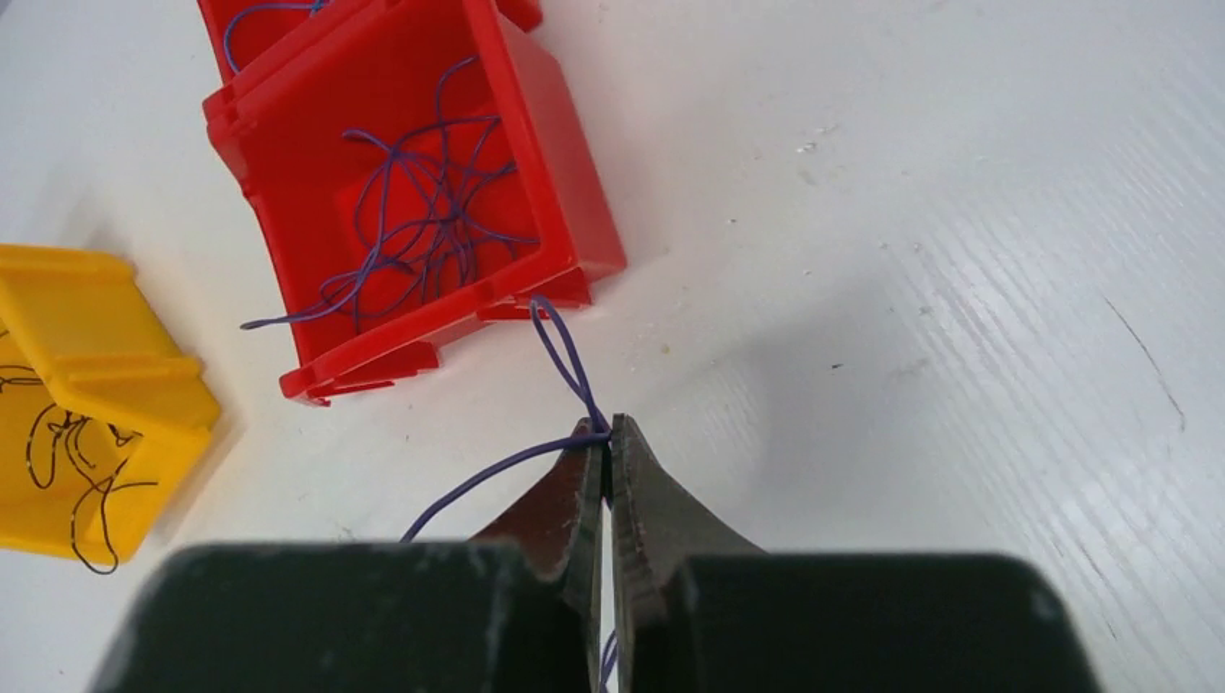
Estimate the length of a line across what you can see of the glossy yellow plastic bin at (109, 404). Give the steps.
Physical size ~ 19.4 cm
Edge pixels: (109, 256), (109, 569)
Apparent size = 569 - 256 = 313 px
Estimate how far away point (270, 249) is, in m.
0.301
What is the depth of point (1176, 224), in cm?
20.2
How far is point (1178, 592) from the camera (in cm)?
20.6
